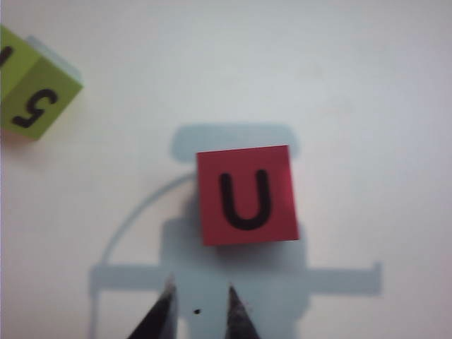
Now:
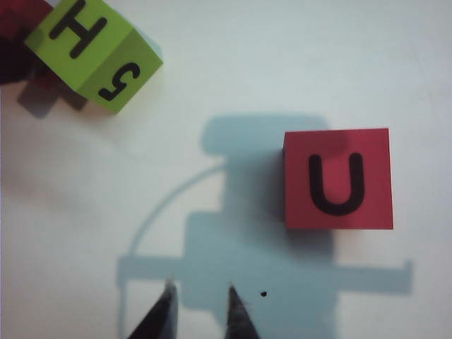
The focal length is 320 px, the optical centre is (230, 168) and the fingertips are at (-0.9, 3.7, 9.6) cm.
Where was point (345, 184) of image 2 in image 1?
[253, 200]
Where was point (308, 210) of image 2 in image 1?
[222, 227]
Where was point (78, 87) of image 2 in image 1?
out of view
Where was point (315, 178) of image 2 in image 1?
[226, 195]
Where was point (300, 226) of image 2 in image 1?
[215, 243]
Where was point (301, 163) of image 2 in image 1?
[213, 182]
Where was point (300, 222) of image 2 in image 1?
[215, 239]
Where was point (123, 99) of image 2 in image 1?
[42, 126]
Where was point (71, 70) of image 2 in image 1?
out of view
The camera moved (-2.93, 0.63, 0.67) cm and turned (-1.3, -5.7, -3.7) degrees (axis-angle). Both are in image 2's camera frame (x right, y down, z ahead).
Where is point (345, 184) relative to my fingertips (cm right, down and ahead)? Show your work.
Match in image 1: (253, 200)
Lens distortion: small
With the camera's turn undone = (253, 200) rotated by (1.3, 5.7, 3.7) degrees = (283, 195)
Disparity in x = 283 - 345 = -62 px
Pixels from centre = 283 - 230 = 53 px
Depth = (focal length * move right - pixels from centre * move ahead) / disparity = (320 * (-2.93) - 53 * 0.67) / (-62) = (-937.6 - 35.51) / (-62) = -973.11 / (-62) = 15.7 cm
Right of the camera = (x - centre x) * depth / focal length = (345 - 230) * 15.7 / 320 = 5.6 cm
Down from the camera = (y - centre y) * depth / focal length = (184 - 168) * 15.7 / 320 = 0.8 cm
From the fingertips = (right, down, depth) - fingertips = (5.6, 0.8, 15.7) - (-0.9, 3.7, 9.6) = (6.5, -2.9, 6.1) cm
Between the fingers? no
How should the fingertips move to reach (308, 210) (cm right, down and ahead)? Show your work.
Match in image 1: (222, 227)
Lens distortion: small
With the camera's turn undone = (222, 227) rotated by (1.3, 5.7, 3.7) degrees = (250, 220)
Disparity in x = 250 - 308 = -58 px
Pixels from centre = 250 - 230 = 20 px
Depth = (focal length * move right - pixels from centre * move ahead) / disparity = (320 * (-2.93) - 20 * 0.67) / (-58) = (-937.6 - 13.4) / (-58) = -951 / (-58) = 16.4 cm
Right of the camera = (x - centre x) * depth / focal length = (308 - 230) * 16.4 / 320 = 4.0 cm
Down from the camera = (y - centre y) * depth / focal length = (210 - 168) * 16.4 / 320 = 2.2 cm
From the fingertips = (right, down, depth) - fingertips = (4.0, 2.2, 16.4) - (-0.9, 3.7, 9.6) = (4.9, -1.5, 6.8) cm
Between the fingers? no
